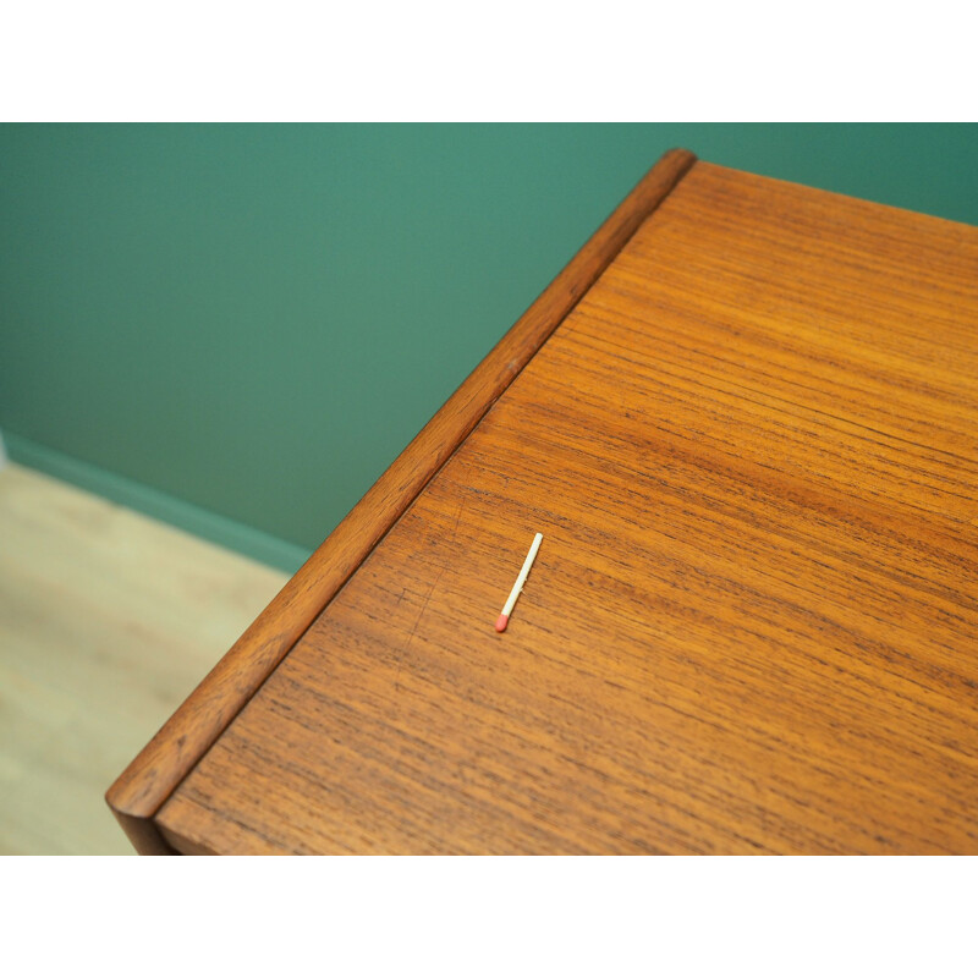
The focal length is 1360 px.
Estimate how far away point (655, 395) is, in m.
0.559
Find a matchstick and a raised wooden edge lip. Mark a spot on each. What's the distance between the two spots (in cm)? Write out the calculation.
Matchstick: at (518, 584), depth ≈ 48.4 cm
Raised wooden edge lip: at (364, 526), depth ≈ 50.2 cm
Difference across the image ≈ 6.0 cm
Depth difference = 50.2 - 48.4 = 1.8 cm
Total distance = sqrt(difference across the image^2 + depth difference^2) = sqrt(6.0^2 + 1.8^2) = 6.3 cm
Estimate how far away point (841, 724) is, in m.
0.451
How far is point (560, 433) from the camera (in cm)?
54.1
